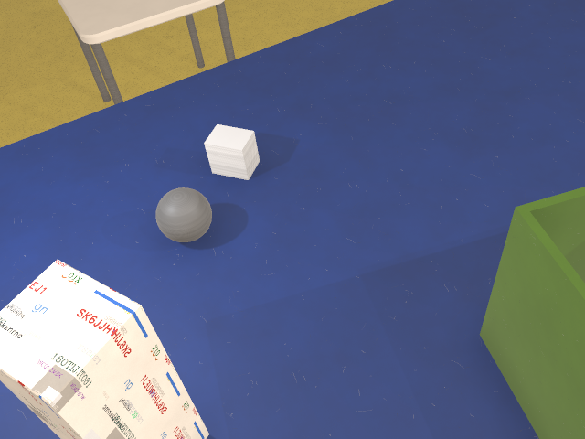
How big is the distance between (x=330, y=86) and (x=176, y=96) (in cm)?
20.9

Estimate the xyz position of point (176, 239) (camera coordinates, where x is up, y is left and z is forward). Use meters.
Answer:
(-0.020, 0.117, 0.597)

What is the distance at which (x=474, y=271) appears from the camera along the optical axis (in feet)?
1.84

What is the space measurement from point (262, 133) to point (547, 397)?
455 mm

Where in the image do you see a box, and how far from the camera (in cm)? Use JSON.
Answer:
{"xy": [87, 361], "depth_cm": 31.7}

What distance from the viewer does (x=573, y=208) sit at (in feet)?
1.30

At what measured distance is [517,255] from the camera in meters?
0.40

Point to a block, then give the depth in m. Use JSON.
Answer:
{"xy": [232, 152], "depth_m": 0.651}

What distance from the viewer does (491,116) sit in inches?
28.04

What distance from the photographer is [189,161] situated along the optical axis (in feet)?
2.33

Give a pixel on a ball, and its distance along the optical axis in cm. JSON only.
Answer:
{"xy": [184, 215], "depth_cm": 58.2}

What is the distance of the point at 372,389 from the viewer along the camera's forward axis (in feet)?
1.61

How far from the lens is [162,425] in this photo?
0.41m

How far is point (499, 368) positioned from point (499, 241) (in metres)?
0.14

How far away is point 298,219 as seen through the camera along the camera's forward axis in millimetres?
630

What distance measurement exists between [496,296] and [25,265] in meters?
0.47

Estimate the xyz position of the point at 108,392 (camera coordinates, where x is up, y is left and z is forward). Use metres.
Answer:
(-0.100, 0.106, 0.342)
